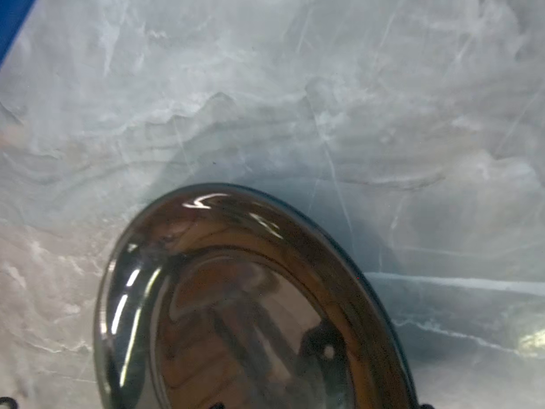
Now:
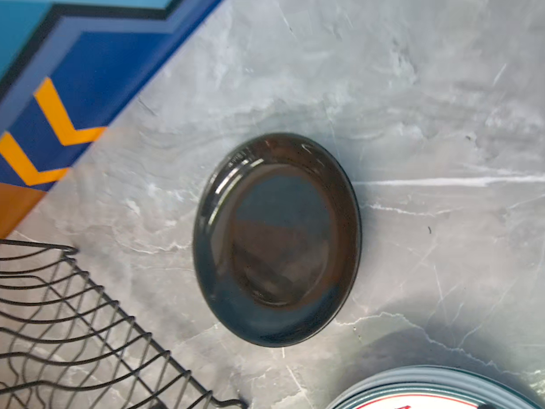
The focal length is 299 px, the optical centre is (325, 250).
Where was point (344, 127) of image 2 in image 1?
[356, 157]
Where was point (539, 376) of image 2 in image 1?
out of view
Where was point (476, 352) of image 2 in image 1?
out of view
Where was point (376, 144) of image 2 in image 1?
[428, 197]
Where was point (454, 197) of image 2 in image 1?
out of view
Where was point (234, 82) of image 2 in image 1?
[136, 60]
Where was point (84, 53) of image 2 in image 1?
out of view
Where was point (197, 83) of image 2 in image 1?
[74, 62]
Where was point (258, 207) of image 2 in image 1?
[201, 313]
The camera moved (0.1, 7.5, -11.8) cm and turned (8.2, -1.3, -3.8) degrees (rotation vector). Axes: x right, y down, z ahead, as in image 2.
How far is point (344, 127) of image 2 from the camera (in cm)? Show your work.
Same point in image 1: (356, 157)
Lens distortion: small, but non-square pixels can throw off triangulation
Depth by eye ≈ 23.4 cm
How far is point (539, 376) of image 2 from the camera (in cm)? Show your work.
Same point in image 1: out of view, so can't triangulate
Depth by eye ≈ 18.0 cm
